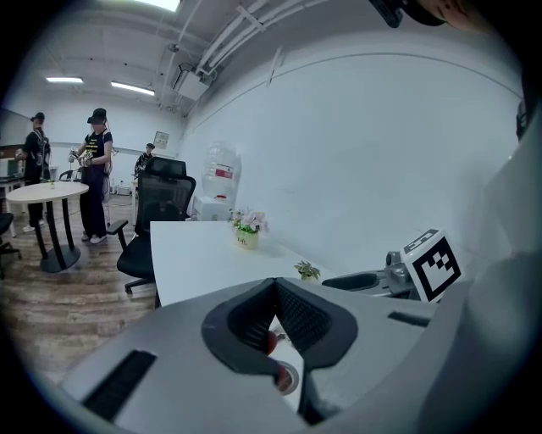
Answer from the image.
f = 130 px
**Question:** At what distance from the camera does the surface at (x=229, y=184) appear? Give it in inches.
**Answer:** The depth is 43.6 in.

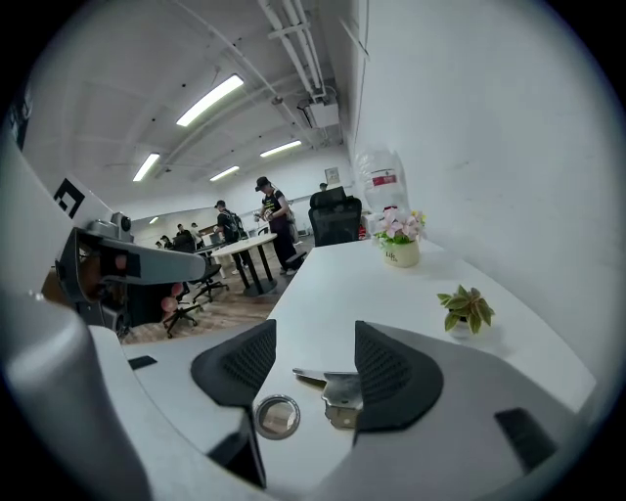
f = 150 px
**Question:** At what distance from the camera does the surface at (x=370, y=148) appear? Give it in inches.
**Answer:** The depth is 36.3 in.

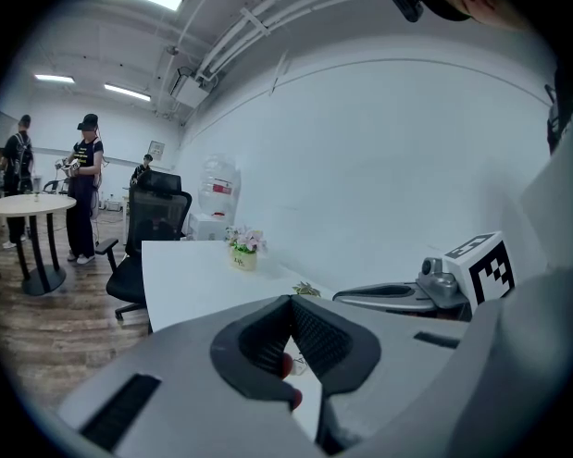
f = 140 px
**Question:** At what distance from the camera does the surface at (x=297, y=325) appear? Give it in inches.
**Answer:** The depth is 3.7 in.

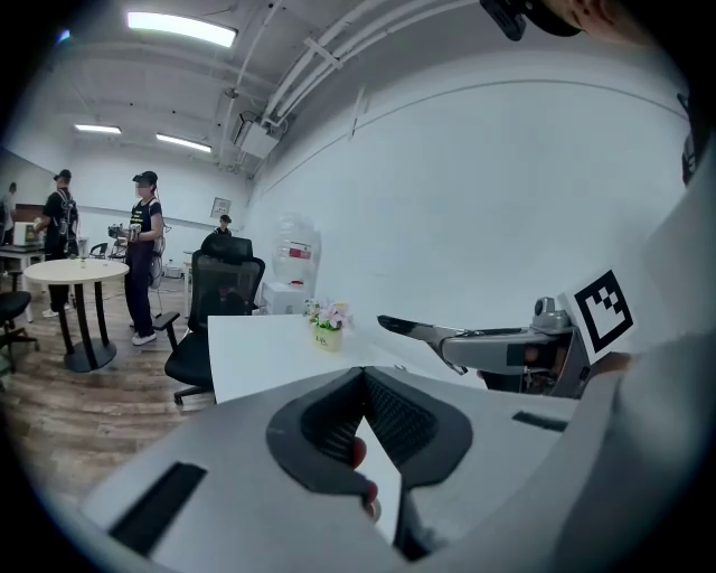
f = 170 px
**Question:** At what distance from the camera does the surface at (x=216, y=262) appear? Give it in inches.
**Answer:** The depth is 37.2 in.

